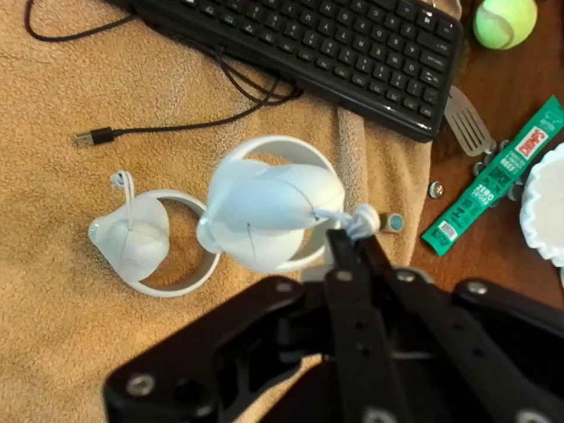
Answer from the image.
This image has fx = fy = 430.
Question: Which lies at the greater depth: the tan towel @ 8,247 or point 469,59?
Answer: Point 469,59

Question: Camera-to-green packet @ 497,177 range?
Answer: 19.5 inches

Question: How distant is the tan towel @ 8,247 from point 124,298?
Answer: 4.0 inches

